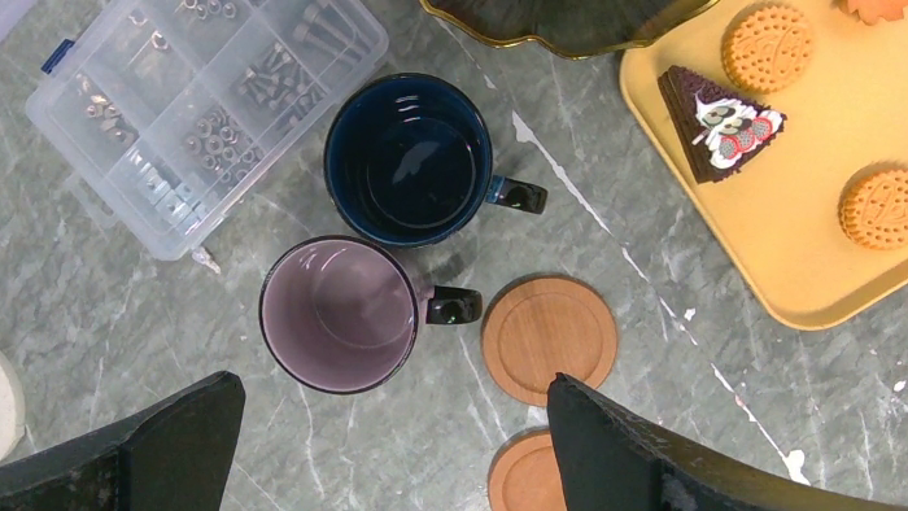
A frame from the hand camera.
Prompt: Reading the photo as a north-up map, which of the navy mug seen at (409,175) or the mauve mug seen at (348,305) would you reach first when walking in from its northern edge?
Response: the navy mug

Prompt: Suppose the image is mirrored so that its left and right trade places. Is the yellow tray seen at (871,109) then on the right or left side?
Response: left

